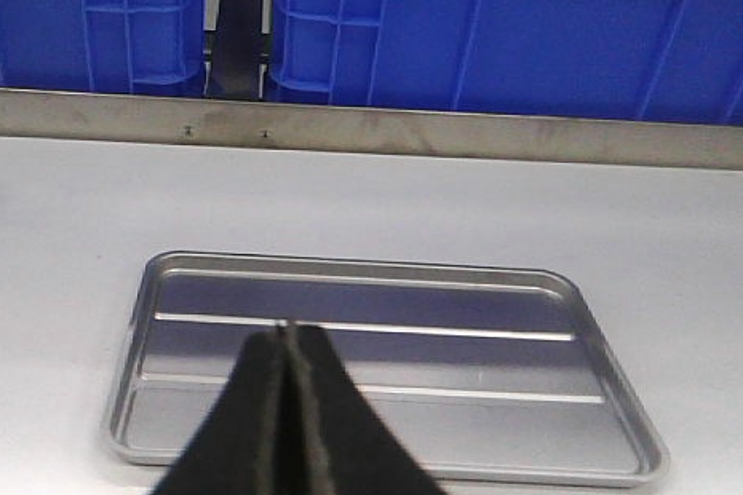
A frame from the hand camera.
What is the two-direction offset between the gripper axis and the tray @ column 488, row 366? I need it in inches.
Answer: right: 4.0 inches / down: 6.0 inches
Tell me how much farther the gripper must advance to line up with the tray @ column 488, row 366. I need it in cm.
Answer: 23.1 centimetres
